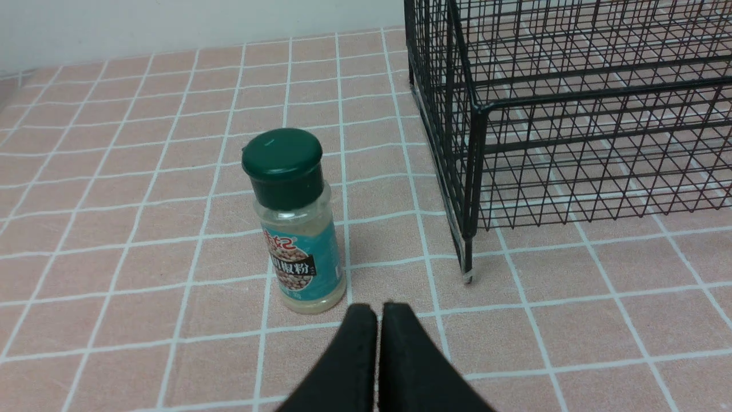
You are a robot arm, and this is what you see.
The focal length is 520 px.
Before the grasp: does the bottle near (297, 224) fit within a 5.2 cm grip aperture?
yes
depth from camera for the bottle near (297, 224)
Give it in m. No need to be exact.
Somewhere near 0.24 m.
